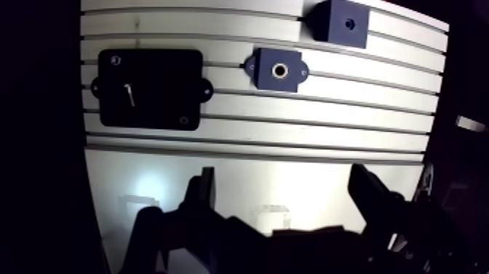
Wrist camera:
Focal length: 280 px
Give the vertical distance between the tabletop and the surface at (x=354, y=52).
Approximately 0cm
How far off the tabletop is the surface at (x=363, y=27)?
Approximately 7cm
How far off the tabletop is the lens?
Approximately 52cm
